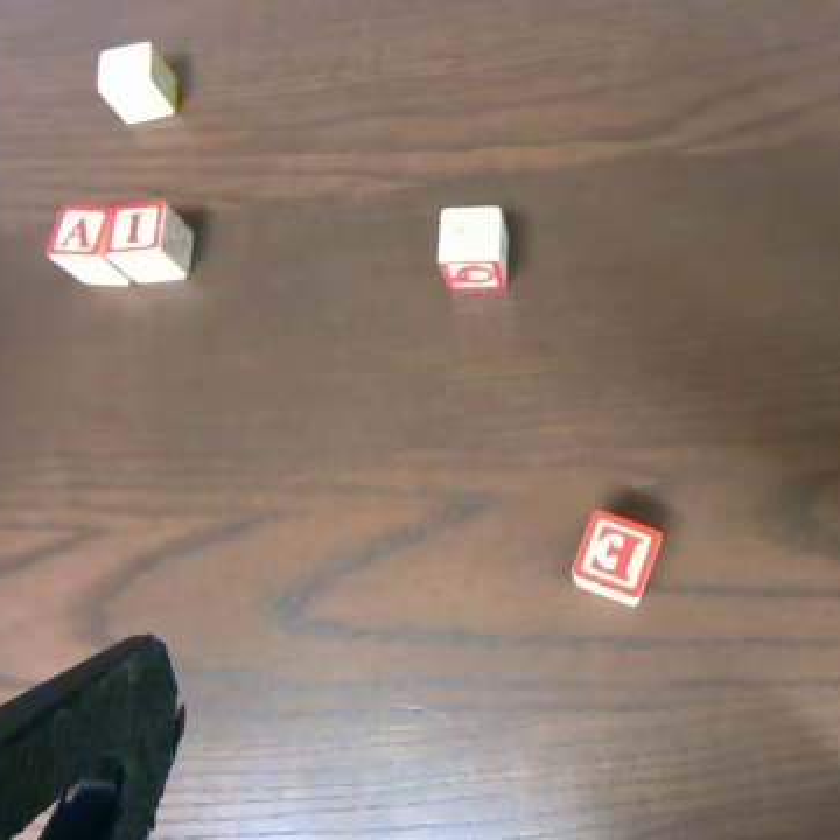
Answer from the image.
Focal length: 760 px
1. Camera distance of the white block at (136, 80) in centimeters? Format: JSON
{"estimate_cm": 42.7}
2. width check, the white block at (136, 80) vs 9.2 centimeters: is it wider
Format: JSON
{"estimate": false}
